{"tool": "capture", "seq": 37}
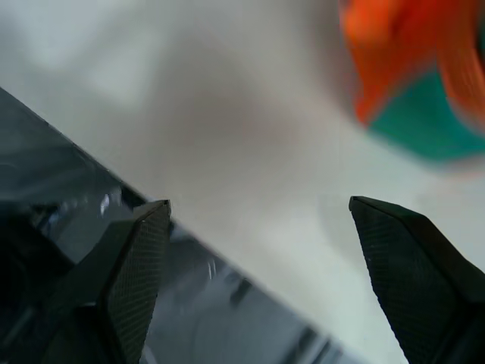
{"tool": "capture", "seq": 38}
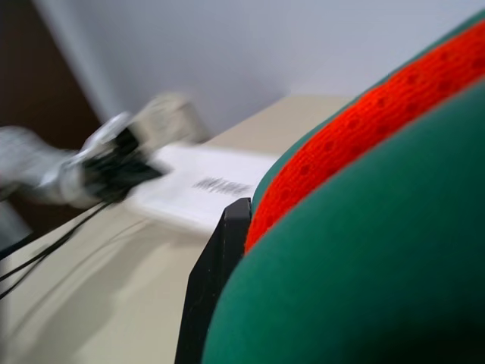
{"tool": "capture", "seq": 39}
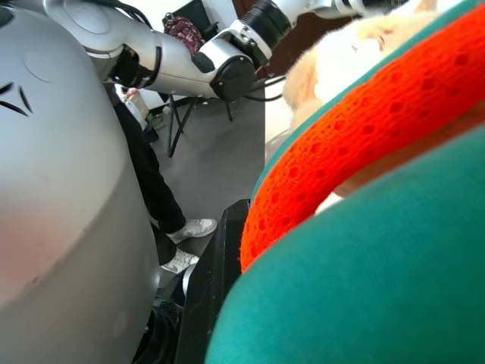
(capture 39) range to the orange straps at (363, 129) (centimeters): 6.1
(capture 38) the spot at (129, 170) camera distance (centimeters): 36.7
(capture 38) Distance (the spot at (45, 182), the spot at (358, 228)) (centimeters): 41.6
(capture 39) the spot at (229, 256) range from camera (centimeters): 7.1
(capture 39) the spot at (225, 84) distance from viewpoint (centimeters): 37.3
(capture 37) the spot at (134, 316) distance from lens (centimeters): 7.0
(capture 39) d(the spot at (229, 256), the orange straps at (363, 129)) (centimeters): 4.1
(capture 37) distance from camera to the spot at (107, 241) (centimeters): 7.0
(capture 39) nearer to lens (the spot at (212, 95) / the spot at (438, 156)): spot at (438, 156)
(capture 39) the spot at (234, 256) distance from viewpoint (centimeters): 7.1
